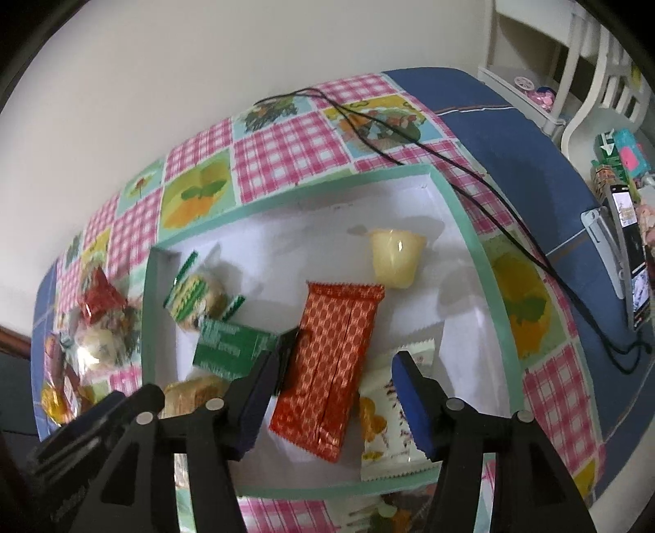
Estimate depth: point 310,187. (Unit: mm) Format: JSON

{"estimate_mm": 206}

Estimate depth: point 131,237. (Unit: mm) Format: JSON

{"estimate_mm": 268}

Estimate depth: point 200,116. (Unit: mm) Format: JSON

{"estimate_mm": 299}

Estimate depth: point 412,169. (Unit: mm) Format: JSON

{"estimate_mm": 195}

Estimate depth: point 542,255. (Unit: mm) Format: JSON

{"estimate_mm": 173}

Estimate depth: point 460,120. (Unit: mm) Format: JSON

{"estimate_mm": 243}

